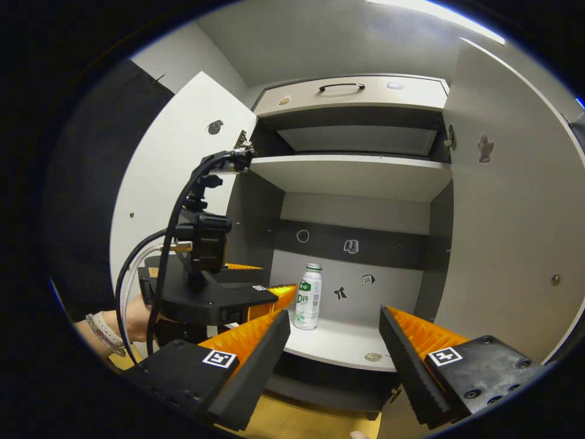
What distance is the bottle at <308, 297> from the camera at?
The bottle at <308, 297> sits about 42.0 cm away.

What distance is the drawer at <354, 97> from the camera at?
The drawer at <354, 97> sits about 34.9 cm away.

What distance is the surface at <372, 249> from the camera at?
The surface at <372, 249> sits about 51.3 cm away.

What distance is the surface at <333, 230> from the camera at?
The surface at <333, 230> sits about 57.1 cm away.

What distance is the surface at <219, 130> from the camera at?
The surface at <219, 130> sits about 37.2 cm away.

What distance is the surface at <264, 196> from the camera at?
The surface at <264, 196> sits about 57.7 cm away.

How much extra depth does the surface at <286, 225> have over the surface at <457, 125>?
The surface at <286, 225> is 44.8 cm farther back.

